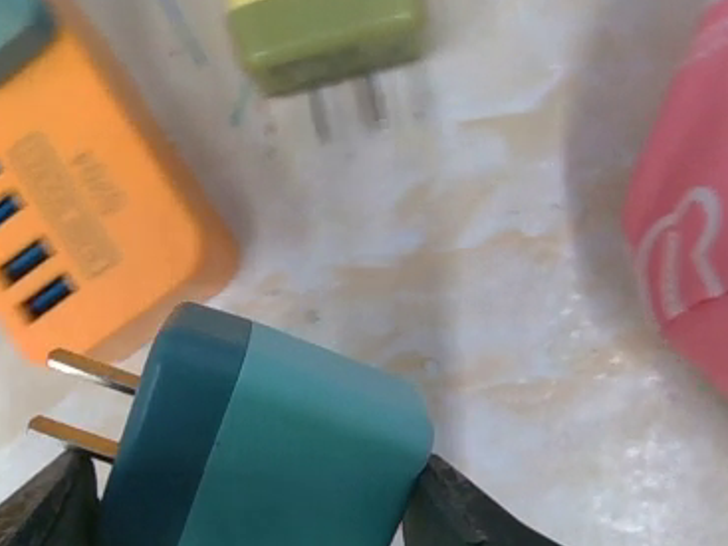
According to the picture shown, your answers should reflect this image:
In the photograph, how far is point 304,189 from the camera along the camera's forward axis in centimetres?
20.7

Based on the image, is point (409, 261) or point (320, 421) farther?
point (409, 261)

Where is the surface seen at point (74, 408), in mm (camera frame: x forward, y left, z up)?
(209, 73, -34)

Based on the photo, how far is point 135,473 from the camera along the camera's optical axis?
0.13 meters

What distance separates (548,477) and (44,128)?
0.447 feet

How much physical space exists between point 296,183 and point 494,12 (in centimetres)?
6.0

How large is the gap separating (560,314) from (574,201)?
2.6 cm

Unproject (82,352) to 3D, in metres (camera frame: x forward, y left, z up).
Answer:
(0.179, 0.060, -0.017)

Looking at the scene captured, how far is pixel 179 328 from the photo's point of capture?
127mm

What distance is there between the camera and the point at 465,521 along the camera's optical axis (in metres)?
0.11

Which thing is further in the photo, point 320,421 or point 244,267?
point 244,267

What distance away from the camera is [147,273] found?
177 millimetres

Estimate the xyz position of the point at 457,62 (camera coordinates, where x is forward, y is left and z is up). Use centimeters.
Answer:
(20.5, -2.1, 4.8)

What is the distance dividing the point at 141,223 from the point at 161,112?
4.4 cm

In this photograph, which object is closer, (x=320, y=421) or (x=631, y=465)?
(x=320, y=421)

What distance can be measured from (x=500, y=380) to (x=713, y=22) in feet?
0.28

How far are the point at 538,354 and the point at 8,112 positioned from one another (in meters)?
0.13

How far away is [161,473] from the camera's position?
0.13 metres

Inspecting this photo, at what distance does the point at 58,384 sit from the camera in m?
0.21

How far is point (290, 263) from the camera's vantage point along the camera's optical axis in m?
0.21

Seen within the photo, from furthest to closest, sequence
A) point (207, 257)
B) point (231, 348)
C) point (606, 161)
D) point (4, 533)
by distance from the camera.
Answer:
1. point (606, 161)
2. point (207, 257)
3. point (231, 348)
4. point (4, 533)

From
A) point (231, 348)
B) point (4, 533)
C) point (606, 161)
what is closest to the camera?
point (4, 533)

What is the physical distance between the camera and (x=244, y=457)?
0.13 m
